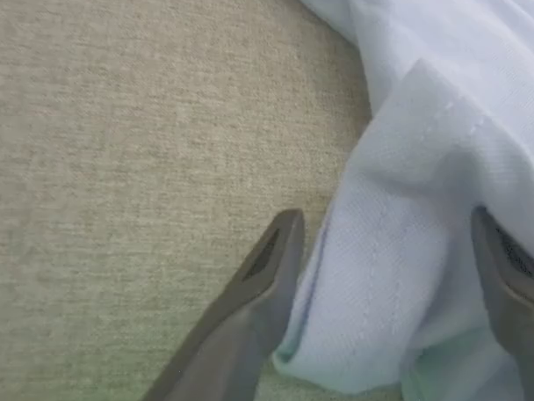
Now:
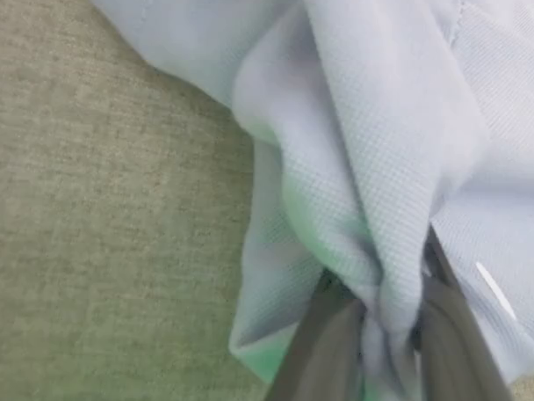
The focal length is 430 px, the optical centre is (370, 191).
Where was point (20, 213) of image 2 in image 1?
out of view
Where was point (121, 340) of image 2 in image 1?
out of view
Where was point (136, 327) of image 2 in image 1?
out of view
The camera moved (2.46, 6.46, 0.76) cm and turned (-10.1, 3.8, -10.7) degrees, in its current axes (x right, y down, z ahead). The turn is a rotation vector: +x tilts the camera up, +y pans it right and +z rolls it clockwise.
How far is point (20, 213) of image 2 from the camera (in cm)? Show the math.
Match in image 1: out of view, so can't triangulate
Depth by eye ≈ 9.6 cm
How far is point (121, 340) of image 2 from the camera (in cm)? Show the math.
Match in image 1: out of view, so can't triangulate
Depth by eye ≈ 10.3 cm
